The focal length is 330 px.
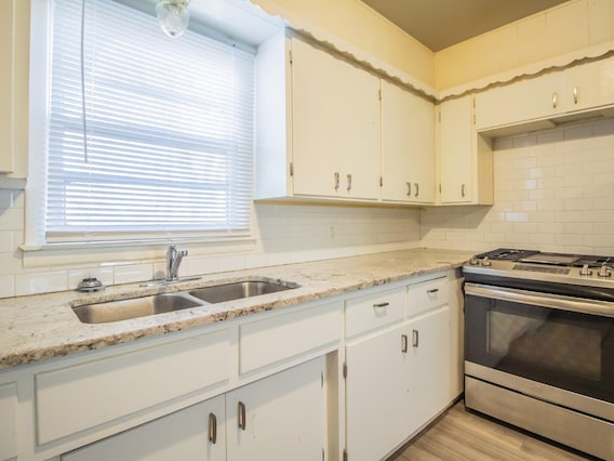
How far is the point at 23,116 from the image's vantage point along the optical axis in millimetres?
1037

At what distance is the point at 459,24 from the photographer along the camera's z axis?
2454mm

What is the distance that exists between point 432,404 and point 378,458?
0.53m

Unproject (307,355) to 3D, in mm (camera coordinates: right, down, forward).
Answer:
(4, 499, 1330)

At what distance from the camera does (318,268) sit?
192 centimetres

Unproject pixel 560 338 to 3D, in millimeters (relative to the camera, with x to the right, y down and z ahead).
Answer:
(1364, 578, 1736)

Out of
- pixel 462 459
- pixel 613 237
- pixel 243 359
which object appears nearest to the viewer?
pixel 243 359

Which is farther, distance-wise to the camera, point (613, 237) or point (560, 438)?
point (613, 237)

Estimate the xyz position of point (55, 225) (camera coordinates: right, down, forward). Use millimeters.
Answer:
(-1017, -20, 1390)

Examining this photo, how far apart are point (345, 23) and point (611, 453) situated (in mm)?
2790

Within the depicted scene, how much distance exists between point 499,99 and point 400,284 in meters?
1.60

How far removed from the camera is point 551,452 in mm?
1730

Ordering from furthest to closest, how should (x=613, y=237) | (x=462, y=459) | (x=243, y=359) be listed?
(x=613, y=237) > (x=462, y=459) > (x=243, y=359)

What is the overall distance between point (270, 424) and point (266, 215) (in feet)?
3.73

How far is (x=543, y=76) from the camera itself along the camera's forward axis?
211 cm

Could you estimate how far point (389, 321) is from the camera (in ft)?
5.46

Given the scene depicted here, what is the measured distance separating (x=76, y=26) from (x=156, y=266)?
3.50 ft

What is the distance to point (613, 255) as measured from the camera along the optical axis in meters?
2.07

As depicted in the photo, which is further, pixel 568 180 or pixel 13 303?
pixel 568 180

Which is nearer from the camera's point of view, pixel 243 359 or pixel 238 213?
pixel 243 359

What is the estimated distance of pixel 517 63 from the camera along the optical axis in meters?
2.40

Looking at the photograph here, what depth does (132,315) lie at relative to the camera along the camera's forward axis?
138 centimetres

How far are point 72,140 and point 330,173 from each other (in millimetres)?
1201
